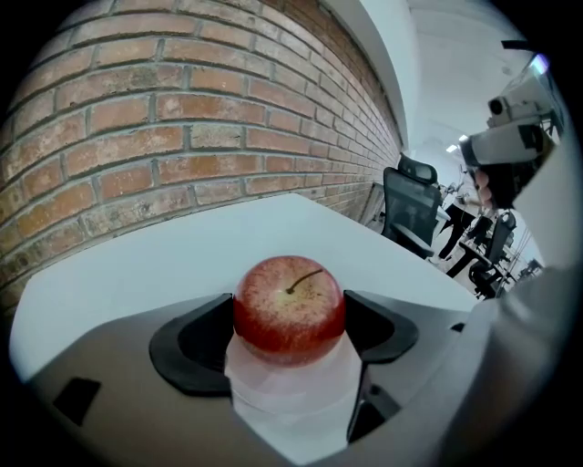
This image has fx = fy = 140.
Q1. Compute the depth of the spot at 206,167 in camera coordinates.
A1. 23.9 cm

Q2. How far is it from the apple near 291,307 over to the spot at 254,247?
A2. 14.9 cm

Q3. Report the depth value at the apple near 291,307.
A3. 8.0 cm

Q4. Answer this for the image: the spot at 183,294 closer to the camera than the spot at 351,180? (Y/N)
A4. Y

